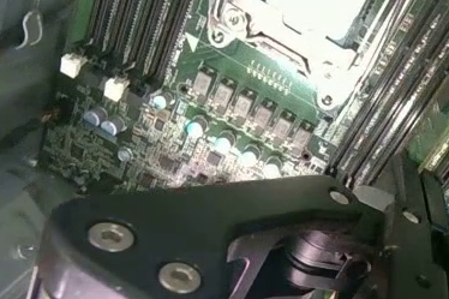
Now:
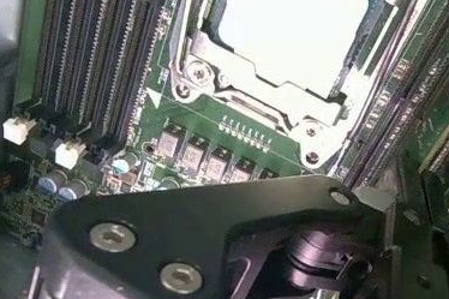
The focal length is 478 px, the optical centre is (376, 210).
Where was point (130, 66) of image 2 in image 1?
[173, 13]
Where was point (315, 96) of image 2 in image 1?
[333, 43]
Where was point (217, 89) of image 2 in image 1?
[249, 35]
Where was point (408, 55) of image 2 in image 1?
[413, 11]
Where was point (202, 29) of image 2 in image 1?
out of view
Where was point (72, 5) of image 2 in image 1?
out of view
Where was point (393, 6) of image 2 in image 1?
out of view
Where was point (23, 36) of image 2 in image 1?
out of view
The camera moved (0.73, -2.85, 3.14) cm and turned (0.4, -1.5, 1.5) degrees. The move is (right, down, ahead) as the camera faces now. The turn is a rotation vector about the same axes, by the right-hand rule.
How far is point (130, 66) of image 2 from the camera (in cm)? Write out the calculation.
Match in image 1: (173, 13)
Lens distortion: small
With the camera's turn undone = (173, 13) rotated by (-0.4, 1.5, -1.5) degrees = (183, 24)
Parallax in x = 183 - 130 = 53 px
Pixels from centre = 183 - 376 = -193 px
Depth = (focal length · move right - pixels from centre · move ahead) / parallax = (478 · 0.73 - (-193) · 3.14) / 53 = (348.94 - (-606.02)) / 53 = 954.96 / 53 = 18.0 cm
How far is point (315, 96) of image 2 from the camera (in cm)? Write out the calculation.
Match in image 1: (333, 43)
Lens distortion: small
With the camera's turn undone = (333, 43) rotated by (-0.4, 1.5, -1.5) degrees = (341, 48)
Parallax in y = 48 - 96 = -48 px
Pixels from centre = 48 - 210 = -162 px
Depth = (focal length · move down - pixels from centre · move ahead) / parallax = (478 · (-2.85) - (-162) · 3.14) / (-48) = (-1362.3 - (-508.68)) / (-48) = -853.62 / (-48) = 17.8 cm
